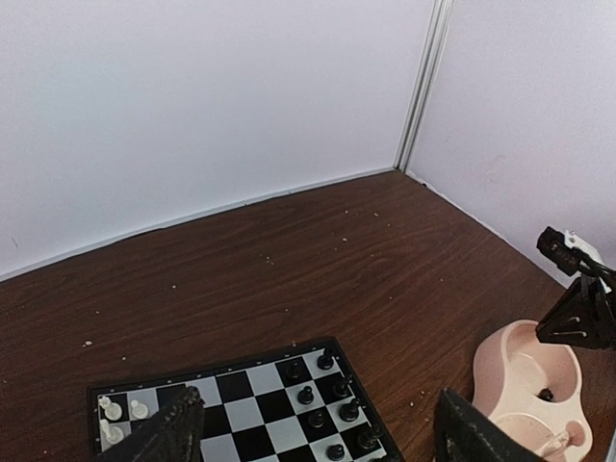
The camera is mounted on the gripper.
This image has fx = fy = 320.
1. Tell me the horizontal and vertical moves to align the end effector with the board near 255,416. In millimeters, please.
Just 61 mm left and 178 mm down.
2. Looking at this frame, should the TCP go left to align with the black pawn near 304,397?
Yep.
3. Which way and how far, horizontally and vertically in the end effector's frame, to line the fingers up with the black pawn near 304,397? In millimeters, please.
To center the black pawn near 304,397 on the tool axis, the gripper moves 15 mm left and 173 mm down.
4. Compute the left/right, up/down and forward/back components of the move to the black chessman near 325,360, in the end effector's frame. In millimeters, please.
Shift 6 mm right, 165 mm down and 183 mm forward.
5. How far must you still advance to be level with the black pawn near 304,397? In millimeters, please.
Looks like 139 mm.
